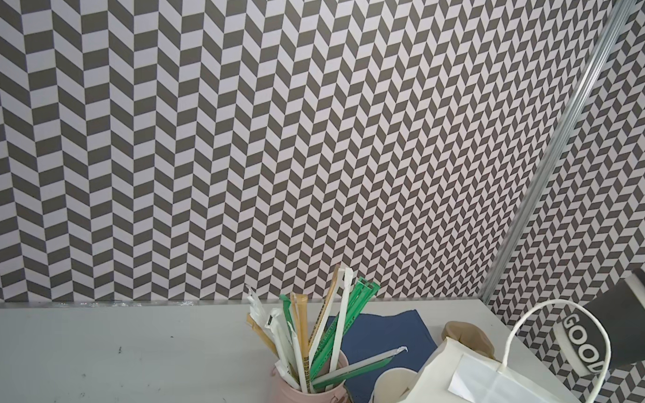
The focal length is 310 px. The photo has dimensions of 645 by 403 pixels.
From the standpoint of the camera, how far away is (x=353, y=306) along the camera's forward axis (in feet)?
1.53

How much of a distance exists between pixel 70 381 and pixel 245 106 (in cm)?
43.1

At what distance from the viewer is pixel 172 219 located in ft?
2.00

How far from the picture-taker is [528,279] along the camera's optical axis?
0.84 meters

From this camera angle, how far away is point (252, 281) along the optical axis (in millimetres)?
691

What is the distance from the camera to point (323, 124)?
0.63 m

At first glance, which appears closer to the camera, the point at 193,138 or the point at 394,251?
the point at 193,138

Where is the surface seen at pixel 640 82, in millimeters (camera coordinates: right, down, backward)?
(756, -278, -649)

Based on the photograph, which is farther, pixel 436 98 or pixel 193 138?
pixel 436 98

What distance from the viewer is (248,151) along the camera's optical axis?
60.7cm

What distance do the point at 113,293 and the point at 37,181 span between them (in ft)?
0.62

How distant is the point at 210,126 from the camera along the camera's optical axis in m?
0.58

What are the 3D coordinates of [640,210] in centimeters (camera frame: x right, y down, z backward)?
(73.6, 1.0, -59.7)

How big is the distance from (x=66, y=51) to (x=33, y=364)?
0.38 m

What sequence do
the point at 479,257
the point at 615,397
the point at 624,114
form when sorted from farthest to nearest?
the point at 479,257 > the point at 624,114 > the point at 615,397

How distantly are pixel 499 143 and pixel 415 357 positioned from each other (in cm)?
55.3

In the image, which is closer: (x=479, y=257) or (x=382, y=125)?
(x=382, y=125)

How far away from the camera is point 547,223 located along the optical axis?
2.677 feet

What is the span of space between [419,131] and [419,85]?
8.8 cm

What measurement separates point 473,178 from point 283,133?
1.600 ft

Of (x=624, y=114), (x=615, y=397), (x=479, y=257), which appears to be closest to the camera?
(x=615, y=397)

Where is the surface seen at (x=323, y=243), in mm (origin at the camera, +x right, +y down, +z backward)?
(9, 92, -713)

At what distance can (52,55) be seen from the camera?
50.7 centimetres
